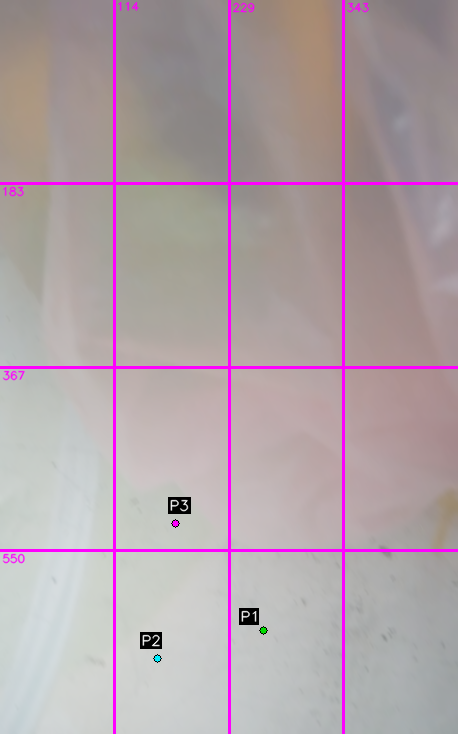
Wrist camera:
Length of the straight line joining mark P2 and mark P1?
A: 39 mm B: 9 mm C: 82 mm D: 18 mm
A
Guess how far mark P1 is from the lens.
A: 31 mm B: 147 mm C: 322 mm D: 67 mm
B
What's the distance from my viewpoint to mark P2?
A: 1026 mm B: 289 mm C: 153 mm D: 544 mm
C
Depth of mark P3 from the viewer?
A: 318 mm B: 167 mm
B
